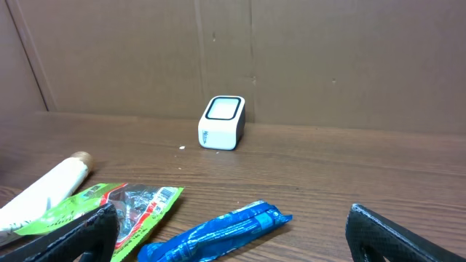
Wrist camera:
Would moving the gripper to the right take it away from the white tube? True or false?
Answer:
True
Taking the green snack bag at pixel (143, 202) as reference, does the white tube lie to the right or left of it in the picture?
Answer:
left
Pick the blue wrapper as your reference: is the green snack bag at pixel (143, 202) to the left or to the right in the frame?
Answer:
left
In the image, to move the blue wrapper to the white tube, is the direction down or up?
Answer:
up
